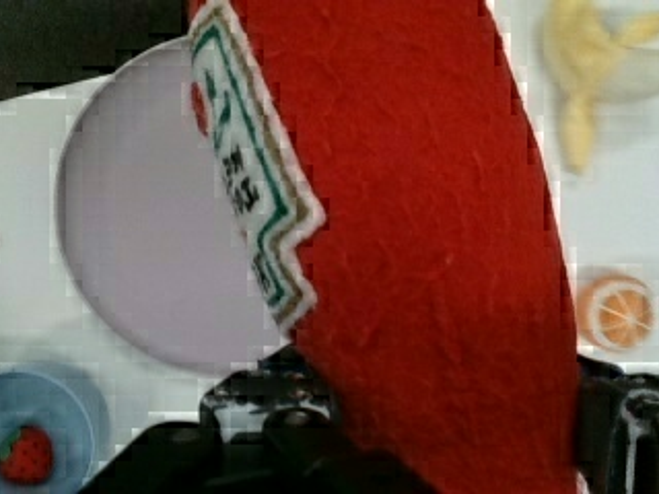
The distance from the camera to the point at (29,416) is 0.454 m.
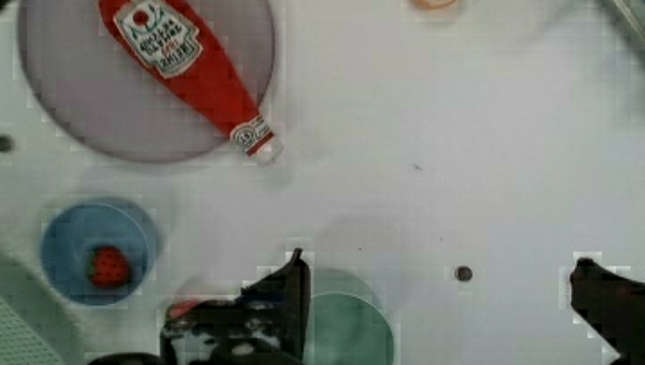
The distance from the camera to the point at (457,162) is 0.573 m.
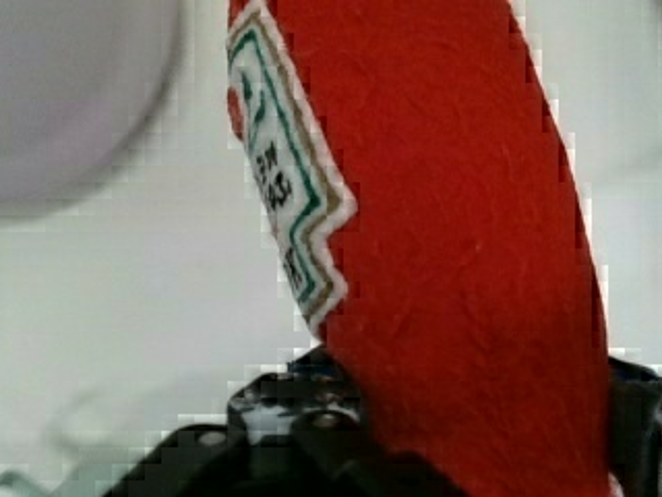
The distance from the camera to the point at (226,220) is 0.371 m.
